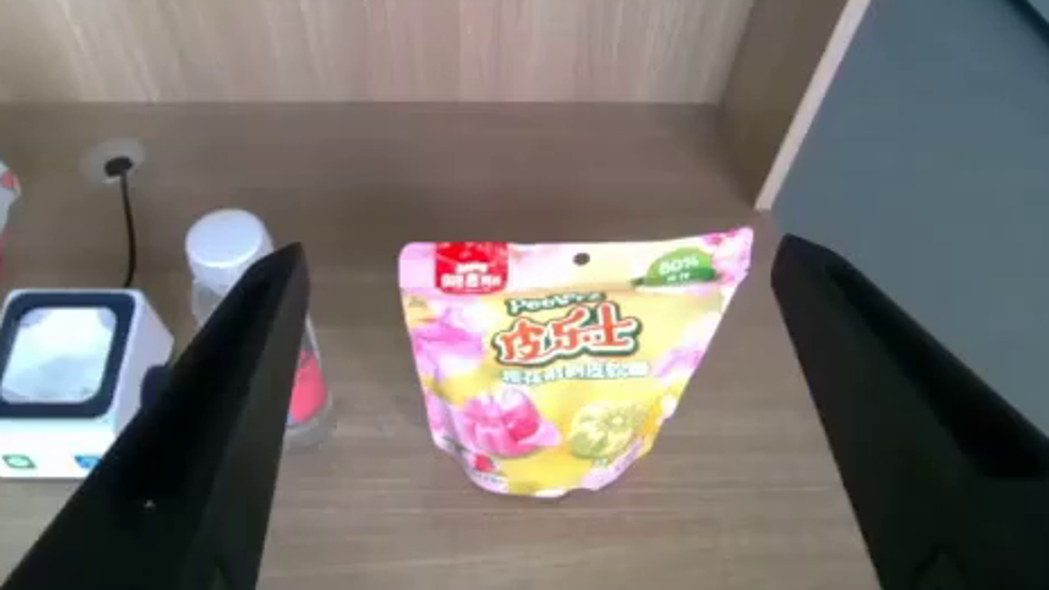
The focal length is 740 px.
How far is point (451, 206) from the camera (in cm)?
64.0
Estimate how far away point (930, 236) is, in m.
1.733
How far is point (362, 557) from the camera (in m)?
0.467
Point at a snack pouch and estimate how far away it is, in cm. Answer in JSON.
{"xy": [575, 360], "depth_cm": 38.6}
